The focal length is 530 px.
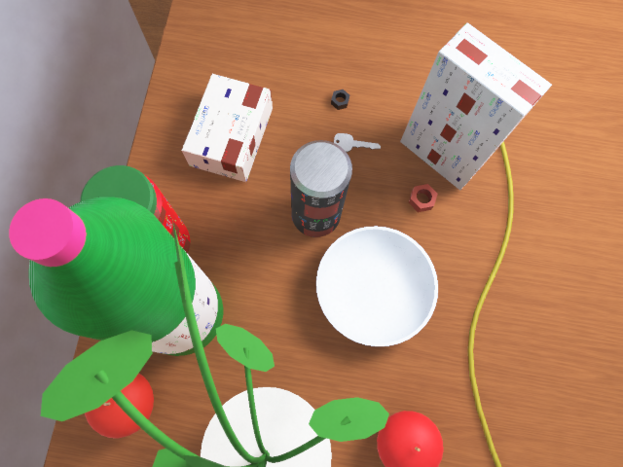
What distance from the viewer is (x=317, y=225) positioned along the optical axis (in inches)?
20.55

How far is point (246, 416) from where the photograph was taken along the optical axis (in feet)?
1.411

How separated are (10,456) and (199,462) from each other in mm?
954

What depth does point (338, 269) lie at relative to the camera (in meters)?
0.552

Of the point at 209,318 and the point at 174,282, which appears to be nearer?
the point at 174,282

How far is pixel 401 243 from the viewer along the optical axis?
1.796ft

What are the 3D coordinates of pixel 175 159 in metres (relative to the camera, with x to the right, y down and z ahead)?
(-0.153, -0.084, 0.591)

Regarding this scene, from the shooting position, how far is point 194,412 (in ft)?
1.703

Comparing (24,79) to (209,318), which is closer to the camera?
(209,318)

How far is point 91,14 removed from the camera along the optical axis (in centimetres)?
98.8

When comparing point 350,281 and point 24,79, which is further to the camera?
point 24,79

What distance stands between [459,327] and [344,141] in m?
0.236

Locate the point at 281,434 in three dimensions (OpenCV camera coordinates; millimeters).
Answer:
(-24, 162, 427)

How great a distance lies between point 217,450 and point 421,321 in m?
0.225

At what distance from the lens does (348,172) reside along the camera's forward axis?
1.471 feet

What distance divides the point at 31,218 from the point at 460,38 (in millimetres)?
357

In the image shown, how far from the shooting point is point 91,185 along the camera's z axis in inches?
16.68
